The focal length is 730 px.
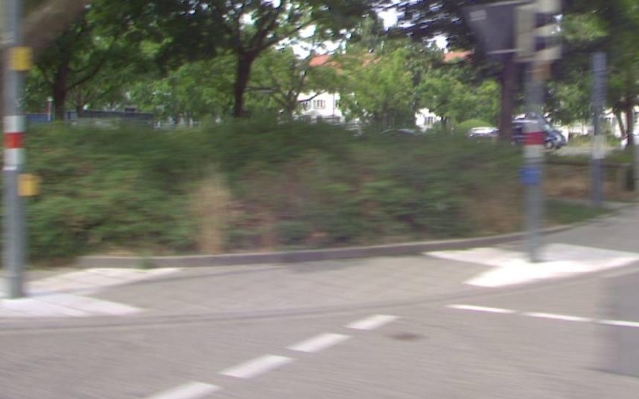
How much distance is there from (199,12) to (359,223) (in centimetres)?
1351

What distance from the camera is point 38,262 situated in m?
8.68

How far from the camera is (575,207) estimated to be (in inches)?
510

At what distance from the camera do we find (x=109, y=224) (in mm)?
8680

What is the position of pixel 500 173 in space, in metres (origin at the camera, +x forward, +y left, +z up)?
(11.03, -2.81, 0.38)

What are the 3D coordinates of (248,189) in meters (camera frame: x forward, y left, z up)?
(9.28, 0.85, 0.12)

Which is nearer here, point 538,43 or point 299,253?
point 538,43

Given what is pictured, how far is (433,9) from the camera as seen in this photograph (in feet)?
60.5

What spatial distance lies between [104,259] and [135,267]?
37 centimetres

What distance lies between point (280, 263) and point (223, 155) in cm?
416

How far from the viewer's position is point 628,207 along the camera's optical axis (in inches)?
547

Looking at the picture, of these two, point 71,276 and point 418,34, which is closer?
point 71,276

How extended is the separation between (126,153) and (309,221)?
8.68 ft

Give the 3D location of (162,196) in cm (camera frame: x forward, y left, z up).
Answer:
(949, 193, 5)

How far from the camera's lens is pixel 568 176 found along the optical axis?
16.8 m

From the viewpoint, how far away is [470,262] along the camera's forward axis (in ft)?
28.5

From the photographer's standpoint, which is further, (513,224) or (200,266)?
(513,224)

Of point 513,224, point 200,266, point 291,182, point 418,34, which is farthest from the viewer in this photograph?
point 418,34

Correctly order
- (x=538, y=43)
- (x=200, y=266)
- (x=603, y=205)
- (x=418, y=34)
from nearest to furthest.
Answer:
(x=538, y=43)
(x=200, y=266)
(x=603, y=205)
(x=418, y=34)

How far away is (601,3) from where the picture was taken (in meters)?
17.1

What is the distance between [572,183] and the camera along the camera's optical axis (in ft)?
52.3

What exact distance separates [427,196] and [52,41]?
5329 mm

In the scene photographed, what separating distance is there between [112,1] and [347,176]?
11635 mm
